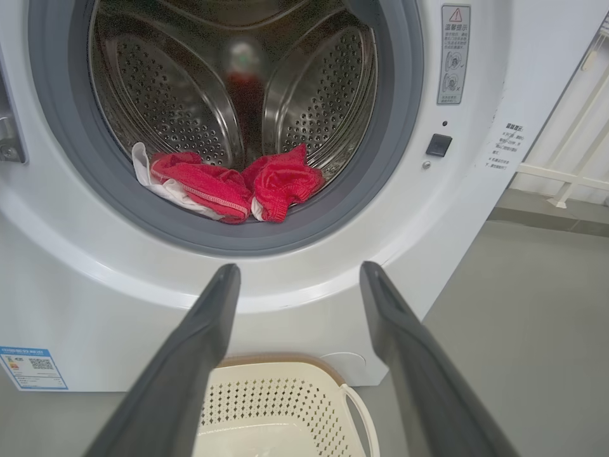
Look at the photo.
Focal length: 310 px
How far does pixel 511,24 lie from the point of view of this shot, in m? 0.251m
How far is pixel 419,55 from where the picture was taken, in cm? 26.6cm
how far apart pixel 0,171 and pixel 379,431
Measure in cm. 61.4cm
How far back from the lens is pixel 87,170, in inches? 10.9in
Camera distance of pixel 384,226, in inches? 14.2in
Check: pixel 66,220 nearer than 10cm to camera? nope
